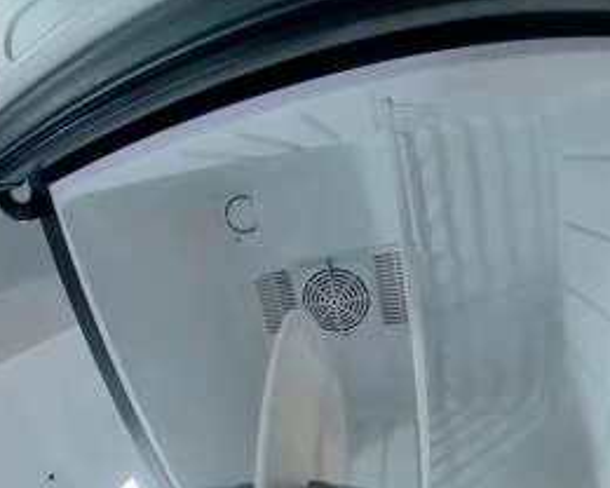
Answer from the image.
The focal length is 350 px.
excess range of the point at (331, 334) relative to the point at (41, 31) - 10.3 in
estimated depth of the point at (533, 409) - 14.7 in
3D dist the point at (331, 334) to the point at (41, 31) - 15.7 in
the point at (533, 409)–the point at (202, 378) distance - 16.0 in
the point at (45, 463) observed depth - 75.1 in
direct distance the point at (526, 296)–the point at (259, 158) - 12.8 in
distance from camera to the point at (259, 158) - 13.7 in
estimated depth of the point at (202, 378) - 13.7 in
